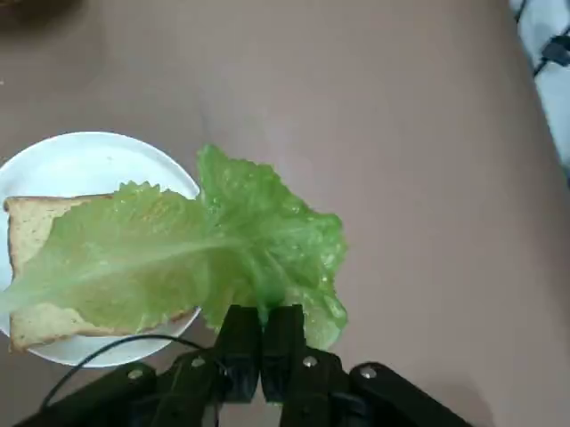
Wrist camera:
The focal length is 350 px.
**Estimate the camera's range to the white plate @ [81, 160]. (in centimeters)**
Roughly 27.6 cm

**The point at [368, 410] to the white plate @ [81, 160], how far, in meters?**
Roughly 0.281 m

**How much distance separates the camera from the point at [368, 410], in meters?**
Roughly 0.093 m

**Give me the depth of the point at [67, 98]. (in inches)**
Roughly 11.0 in

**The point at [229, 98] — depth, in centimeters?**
Roughly 29.5 cm

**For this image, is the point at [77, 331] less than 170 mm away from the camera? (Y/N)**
N

